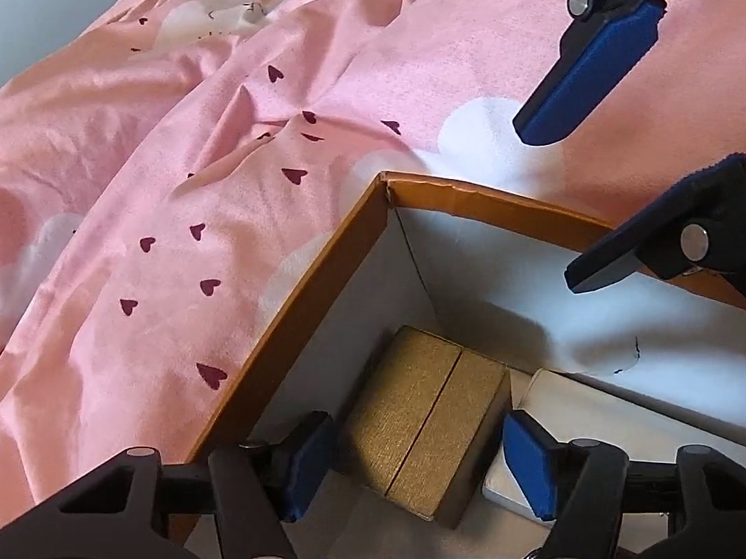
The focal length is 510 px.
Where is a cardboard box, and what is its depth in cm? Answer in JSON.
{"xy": [452, 259], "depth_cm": 16.3}
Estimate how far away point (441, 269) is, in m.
0.170
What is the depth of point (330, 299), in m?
0.141
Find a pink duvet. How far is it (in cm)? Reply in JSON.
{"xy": [100, 250], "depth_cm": 33.3}
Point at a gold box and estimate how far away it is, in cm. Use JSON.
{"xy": [422, 428], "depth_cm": 14.9}
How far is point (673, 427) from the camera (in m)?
0.166
